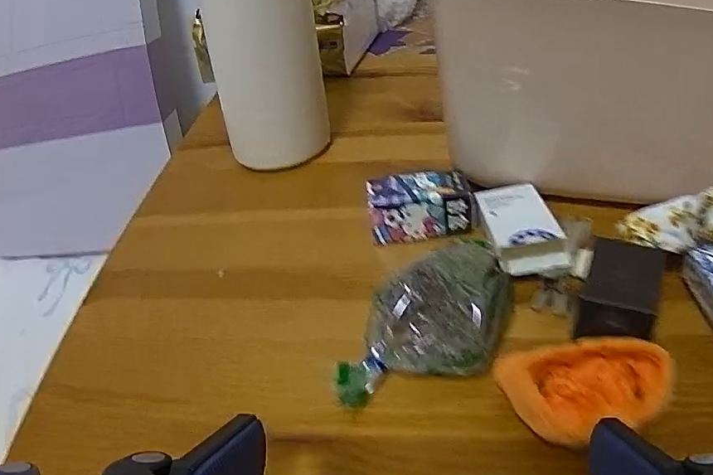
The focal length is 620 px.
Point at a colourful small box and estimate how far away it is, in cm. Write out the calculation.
Pixel: (421, 204)
Edges: (369, 213), (473, 197)
Apparent size = √((473 - 369)² + (213 - 197)²) = 105 px
Real size ≈ 5.0 cm
Depth = focal length · real size / apparent size = 620 · 5.0 / 105 = 29.5 cm
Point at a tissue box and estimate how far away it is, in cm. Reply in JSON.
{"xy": [346, 17], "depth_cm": 44.1}
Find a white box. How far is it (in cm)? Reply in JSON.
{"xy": [521, 225], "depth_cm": 26.9}
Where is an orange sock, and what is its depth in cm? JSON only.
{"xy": [587, 388], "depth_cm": 20.9}
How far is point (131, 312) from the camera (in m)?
0.273
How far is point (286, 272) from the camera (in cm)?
28.8
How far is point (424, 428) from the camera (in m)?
0.219
